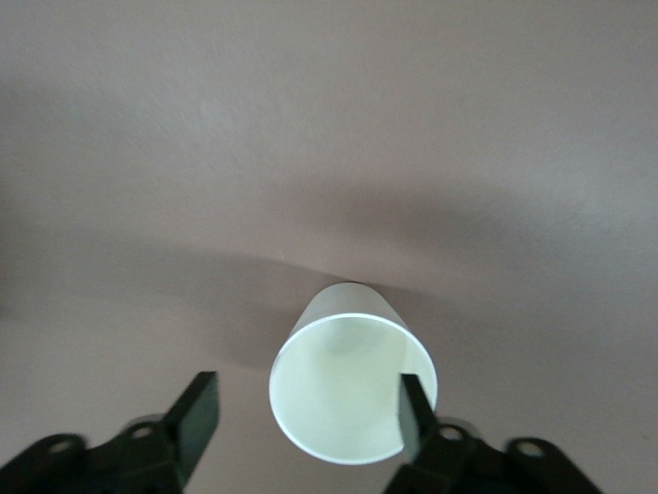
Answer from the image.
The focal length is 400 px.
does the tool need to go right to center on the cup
Yes
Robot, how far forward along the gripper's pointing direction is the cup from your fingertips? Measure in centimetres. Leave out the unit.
9.5
